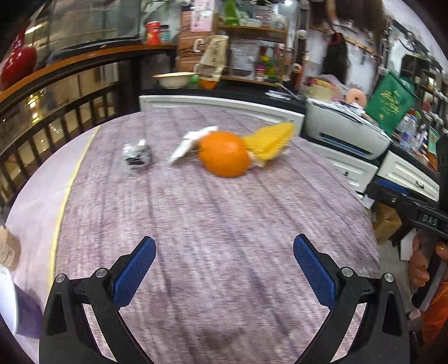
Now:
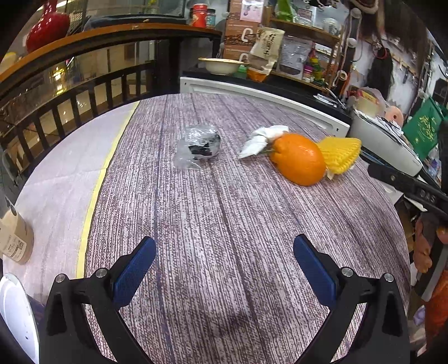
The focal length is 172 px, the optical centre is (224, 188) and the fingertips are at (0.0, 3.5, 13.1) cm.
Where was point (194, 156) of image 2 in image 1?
[131, 166]
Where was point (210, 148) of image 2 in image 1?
[142, 158]
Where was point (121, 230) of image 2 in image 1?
[79, 231]
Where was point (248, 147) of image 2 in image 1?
[176, 151]
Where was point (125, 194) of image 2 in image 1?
[83, 204]
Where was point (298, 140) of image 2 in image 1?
[220, 136]
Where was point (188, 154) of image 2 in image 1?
[126, 166]
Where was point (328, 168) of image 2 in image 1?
[255, 156]
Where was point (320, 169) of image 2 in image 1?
[242, 159]
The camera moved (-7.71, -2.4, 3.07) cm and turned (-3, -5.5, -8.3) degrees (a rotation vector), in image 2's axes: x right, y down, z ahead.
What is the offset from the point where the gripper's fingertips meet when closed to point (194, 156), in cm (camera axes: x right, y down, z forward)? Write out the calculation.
In image 1: (131, 166)
Lens distortion: too large to triangulate
Estimated depth ≈ 22.2 cm
Right of the camera = (x - centre x) * depth / focal length = (194 - 224) * 22.2 / 172 = -3.9 cm
Down from the camera = (y - centre y) * depth / focal length = (156 - 188) * 22.2 / 172 = -4.1 cm
From the fingertips = (right, down, depth) - fingertips = (-3.9, -4.1, 22.2) - (0.0, 3.5, 13.1) = (-3.9, -7.6, 9.1) cm
Is that point where the fingertips would close? no
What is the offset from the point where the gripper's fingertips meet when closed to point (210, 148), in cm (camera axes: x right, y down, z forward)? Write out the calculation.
In image 1: (142, 158)
Lens distortion: too large to triangulate
Estimated depth ≈ 22.1 cm
Right of the camera = (x - centre x) * depth / focal length = (210 - 224) * 22.1 / 172 = -1.8 cm
Down from the camera = (y - centre y) * depth / focal length = (148 - 188) * 22.1 / 172 = -5.1 cm
From the fingertips = (right, down, depth) - fingertips = (-1.8, -5.1, 22.1) - (0.0, 3.5, 13.1) = (-1.8, -8.6, 9.0) cm
Is that point where the fingertips would close? no
